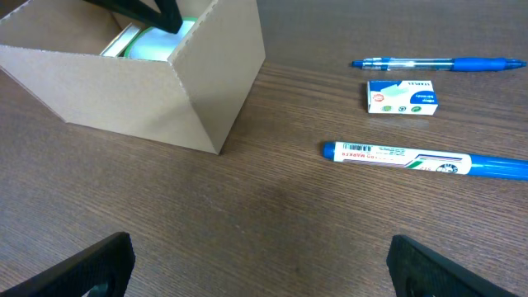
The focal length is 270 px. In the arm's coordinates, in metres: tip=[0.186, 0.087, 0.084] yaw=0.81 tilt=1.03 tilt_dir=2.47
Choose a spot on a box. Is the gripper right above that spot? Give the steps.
Box: at (406, 97)
Spot straight below the gripper: (284, 282)
Error right in the image ≈ 0.109 m
Error up in the image ≈ 0.136 m
Image right, in the arm's axes = (cos(yaw), sin(yaw)) = (cos(0.81), sin(0.81)) = (0.689, 0.724)
Image up, in the arm's axes = (-sin(yaw), cos(yaw)) = (-0.724, 0.689)
Move = error right × image right + error up × image up = 0.109 × (0.689, 0.724) + 0.136 × (-0.724, 0.689) = (-0.023, 0.173) m
Target = tip + move = (0.186, 0.087) + (-0.023, 0.173) = (0.163, 0.260) m
Distance to move = √((-0.023)² + 0.173²) = 0.175 m
Lined up (within 0.02 m)? 0.175 ≥ 0.02, so no
